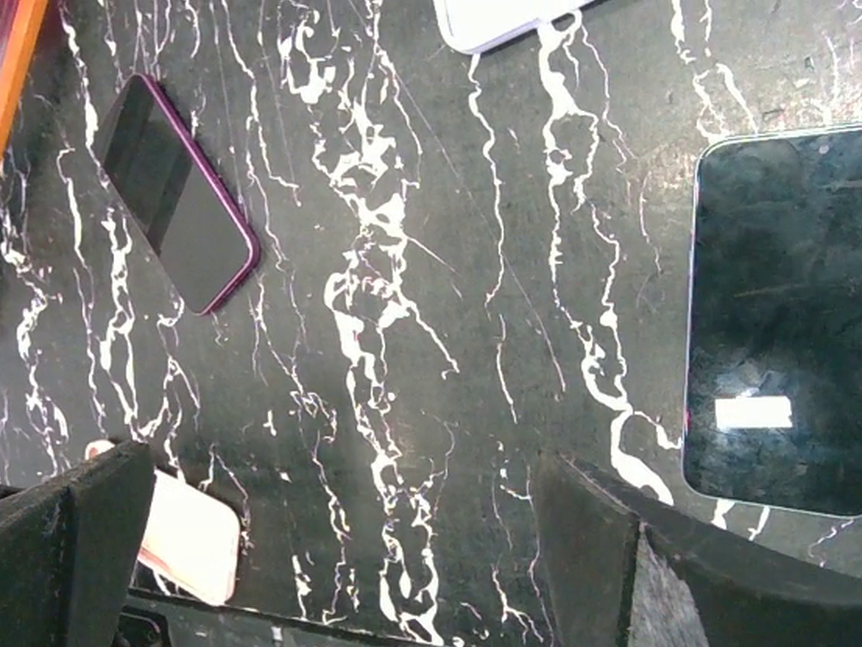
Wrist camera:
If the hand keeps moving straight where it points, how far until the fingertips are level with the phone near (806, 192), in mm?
Something like 127 millimetres.
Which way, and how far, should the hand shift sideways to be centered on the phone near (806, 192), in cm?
Around 16.9 centimetres right.
